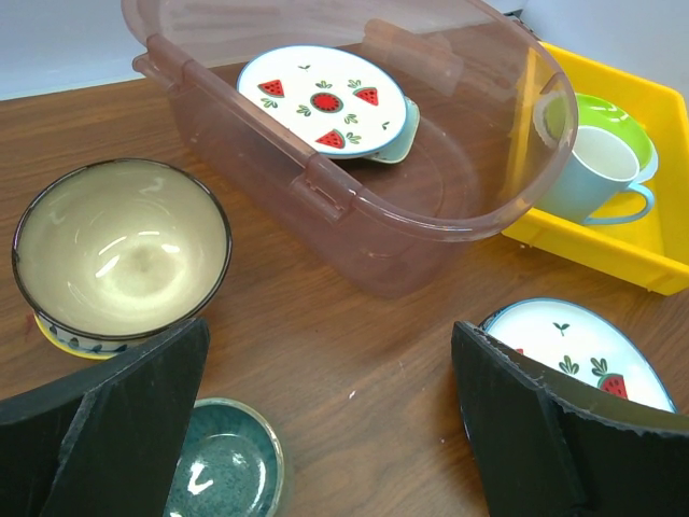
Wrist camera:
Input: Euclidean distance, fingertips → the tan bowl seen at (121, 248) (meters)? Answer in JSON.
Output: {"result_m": 0.233}
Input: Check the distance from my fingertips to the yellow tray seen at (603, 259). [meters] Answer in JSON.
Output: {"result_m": 0.437}
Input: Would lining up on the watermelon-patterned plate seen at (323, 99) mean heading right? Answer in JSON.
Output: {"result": false}
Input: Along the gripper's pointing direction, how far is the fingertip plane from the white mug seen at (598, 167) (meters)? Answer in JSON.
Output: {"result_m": 0.298}
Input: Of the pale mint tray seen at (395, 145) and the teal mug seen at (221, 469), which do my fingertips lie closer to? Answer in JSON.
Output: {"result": "teal mug"}
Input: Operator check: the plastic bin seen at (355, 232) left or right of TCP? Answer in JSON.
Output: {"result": "right"}
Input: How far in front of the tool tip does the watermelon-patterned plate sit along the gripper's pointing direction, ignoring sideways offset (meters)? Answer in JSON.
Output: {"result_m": 0.414}
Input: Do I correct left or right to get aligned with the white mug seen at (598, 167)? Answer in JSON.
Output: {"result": "right"}
